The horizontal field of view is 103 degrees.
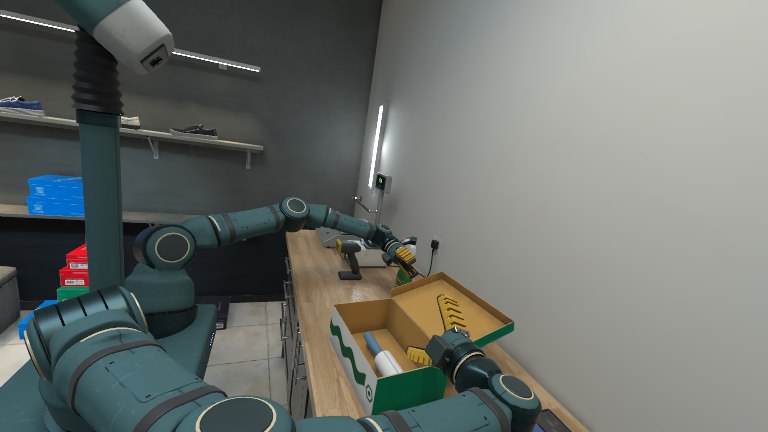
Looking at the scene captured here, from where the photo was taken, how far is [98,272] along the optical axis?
0.571m

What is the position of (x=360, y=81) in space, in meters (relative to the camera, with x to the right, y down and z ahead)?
(-0.193, -1.102, 2.532)

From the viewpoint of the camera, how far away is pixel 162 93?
2116mm

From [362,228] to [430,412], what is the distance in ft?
2.663

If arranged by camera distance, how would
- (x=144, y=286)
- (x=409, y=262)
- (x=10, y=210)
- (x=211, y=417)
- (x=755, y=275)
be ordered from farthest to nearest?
(x=10, y=210)
(x=409, y=262)
(x=144, y=286)
(x=755, y=275)
(x=211, y=417)

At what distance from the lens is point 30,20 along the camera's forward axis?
171.6 cm

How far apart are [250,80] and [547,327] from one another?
239.8 centimetres

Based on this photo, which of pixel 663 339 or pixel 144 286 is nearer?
pixel 663 339

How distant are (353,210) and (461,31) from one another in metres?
1.738

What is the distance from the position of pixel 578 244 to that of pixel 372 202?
5.472 ft

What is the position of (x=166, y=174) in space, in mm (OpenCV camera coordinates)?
(-1581, -302, 2246)

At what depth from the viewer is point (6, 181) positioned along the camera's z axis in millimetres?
1966

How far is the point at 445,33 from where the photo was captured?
1500 mm

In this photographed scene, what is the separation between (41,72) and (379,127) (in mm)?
2102

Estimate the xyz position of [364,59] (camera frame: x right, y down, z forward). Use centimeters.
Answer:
(-15.8, -126.5, 249.9)

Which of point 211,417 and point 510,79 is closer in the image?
point 211,417

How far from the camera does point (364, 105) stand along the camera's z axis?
259.3cm

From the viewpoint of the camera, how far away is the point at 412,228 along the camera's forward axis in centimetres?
169.6

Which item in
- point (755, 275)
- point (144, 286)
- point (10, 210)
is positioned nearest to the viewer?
point (755, 275)

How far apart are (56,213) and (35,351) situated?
225.0 centimetres

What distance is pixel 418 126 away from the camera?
67.23 inches

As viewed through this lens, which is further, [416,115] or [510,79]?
[416,115]

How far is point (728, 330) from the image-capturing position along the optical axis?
1.765 feet
